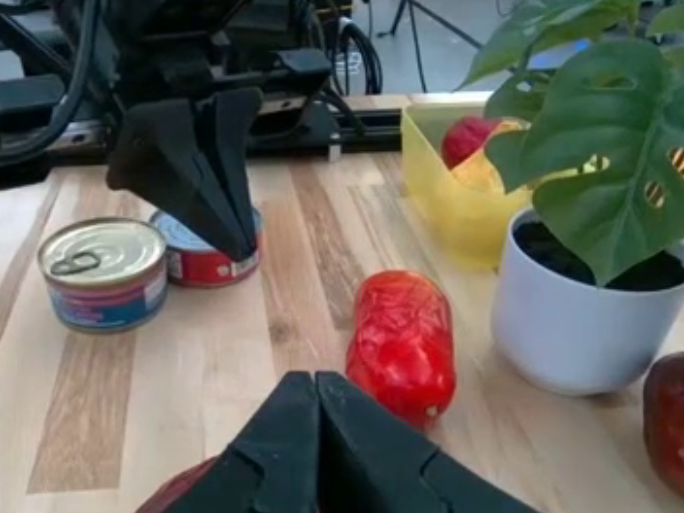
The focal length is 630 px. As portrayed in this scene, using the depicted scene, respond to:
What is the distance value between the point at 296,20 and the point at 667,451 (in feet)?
1.551

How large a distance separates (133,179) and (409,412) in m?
0.180

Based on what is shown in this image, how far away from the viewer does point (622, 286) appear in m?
0.346

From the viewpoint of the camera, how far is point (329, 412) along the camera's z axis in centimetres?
8.6

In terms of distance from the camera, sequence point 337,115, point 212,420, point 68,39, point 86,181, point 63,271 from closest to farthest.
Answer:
1. point 68,39
2. point 212,420
3. point 63,271
4. point 86,181
5. point 337,115

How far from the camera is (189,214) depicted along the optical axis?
294 mm

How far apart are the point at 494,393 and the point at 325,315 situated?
0.120 metres

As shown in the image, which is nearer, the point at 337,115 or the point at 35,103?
the point at 35,103

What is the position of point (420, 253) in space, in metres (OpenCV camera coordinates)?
(0.060, -0.002, 0.512)

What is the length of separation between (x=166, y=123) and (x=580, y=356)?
246 mm

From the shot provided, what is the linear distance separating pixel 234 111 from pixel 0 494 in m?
0.222

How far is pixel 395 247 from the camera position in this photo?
1.701 feet

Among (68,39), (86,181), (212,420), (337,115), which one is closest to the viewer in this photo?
(68,39)

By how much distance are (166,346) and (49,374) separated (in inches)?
2.90

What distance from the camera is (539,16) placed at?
302 millimetres

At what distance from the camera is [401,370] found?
32.3 centimetres

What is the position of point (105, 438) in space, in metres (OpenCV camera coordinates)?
(-0.129, 0.099, 0.326)

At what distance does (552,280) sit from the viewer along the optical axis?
339 mm

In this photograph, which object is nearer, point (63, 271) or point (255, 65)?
point (255, 65)

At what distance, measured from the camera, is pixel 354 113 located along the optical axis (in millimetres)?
709

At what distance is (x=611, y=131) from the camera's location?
0.264m

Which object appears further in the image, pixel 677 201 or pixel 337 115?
pixel 337 115

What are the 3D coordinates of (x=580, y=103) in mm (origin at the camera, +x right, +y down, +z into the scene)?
(91, -59, 263)
